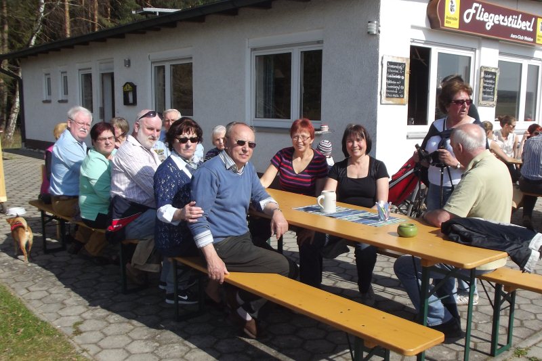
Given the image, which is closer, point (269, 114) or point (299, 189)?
point (299, 189)

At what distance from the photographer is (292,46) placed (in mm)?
8242

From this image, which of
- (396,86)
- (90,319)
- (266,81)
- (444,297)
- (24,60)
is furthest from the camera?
(24,60)

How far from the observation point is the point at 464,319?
378cm

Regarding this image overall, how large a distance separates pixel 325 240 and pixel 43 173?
144 inches

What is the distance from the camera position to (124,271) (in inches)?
171

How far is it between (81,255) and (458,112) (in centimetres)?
406

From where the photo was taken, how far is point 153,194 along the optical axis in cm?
432

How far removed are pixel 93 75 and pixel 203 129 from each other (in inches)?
217

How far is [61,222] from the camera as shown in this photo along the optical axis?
5539 millimetres

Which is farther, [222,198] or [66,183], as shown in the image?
[66,183]

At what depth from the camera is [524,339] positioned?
3.46 metres

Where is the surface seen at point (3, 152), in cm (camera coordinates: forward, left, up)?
(1678, 888, 92)

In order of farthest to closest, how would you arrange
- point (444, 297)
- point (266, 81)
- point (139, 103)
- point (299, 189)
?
point (139, 103)
point (266, 81)
point (299, 189)
point (444, 297)

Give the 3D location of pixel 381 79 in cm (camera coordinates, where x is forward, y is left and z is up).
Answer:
(703, -153, 140)

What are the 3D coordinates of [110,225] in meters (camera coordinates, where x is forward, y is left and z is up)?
(4.28, 1.36, -0.38)

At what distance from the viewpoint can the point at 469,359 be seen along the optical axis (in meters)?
3.19

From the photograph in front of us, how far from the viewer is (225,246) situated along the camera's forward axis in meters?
3.39

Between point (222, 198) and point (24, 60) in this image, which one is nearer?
point (222, 198)

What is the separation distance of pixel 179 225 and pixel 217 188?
47 cm

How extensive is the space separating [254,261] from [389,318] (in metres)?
1.08

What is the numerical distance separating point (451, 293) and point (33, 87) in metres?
17.1

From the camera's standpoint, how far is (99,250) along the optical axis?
199 inches
